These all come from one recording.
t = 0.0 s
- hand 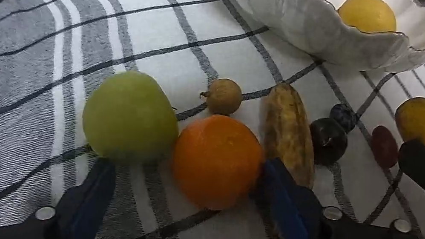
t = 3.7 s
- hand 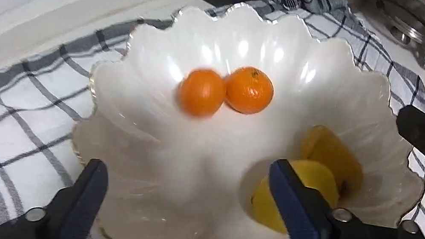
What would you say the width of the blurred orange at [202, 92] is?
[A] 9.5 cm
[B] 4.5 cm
B
